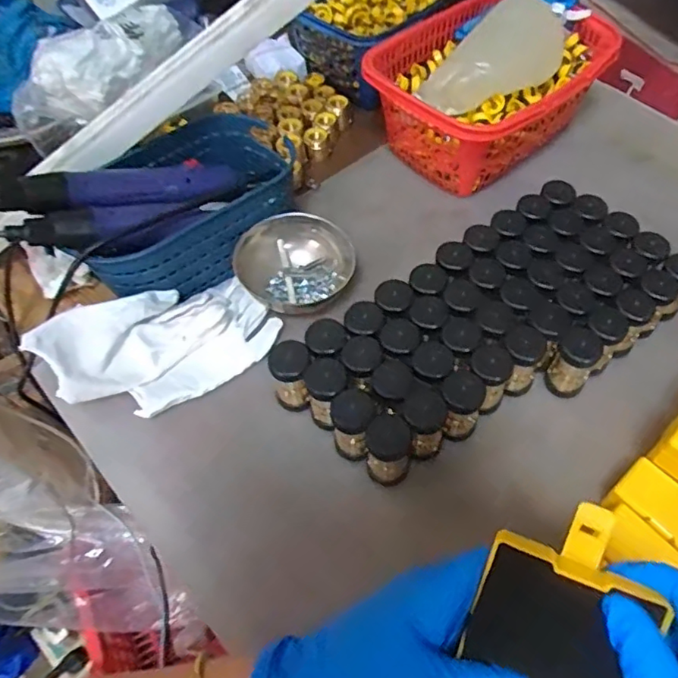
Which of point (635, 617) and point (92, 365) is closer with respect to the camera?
point (635, 617)

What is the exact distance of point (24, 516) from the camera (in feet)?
2.778

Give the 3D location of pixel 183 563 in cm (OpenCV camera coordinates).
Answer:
(-12.5, 18.3, 48.3)

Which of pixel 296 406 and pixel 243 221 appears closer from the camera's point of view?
pixel 296 406

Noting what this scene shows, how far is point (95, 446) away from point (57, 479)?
44.9 cm

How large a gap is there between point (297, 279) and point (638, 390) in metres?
0.346

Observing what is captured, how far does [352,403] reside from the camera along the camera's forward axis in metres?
0.443

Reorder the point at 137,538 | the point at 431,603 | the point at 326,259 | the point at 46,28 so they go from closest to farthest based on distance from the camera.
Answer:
the point at 431,603, the point at 326,259, the point at 46,28, the point at 137,538

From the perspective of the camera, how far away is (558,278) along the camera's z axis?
0.498 meters

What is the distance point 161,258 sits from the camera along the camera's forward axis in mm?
521

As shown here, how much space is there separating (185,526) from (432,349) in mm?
252

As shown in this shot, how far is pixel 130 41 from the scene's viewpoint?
67.9cm

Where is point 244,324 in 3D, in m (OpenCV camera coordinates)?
(-0.088, -0.014, 0.550)

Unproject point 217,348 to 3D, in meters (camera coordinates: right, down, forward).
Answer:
(-0.111, 0.008, 0.539)

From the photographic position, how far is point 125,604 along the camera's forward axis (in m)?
0.836

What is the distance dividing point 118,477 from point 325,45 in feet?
1.827

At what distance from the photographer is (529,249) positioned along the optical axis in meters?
0.515

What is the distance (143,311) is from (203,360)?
0.222ft

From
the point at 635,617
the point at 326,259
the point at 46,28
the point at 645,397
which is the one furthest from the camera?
the point at 46,28

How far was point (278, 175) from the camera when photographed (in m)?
0.557

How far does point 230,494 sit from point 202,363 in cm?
11.9

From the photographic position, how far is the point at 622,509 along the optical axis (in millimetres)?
405
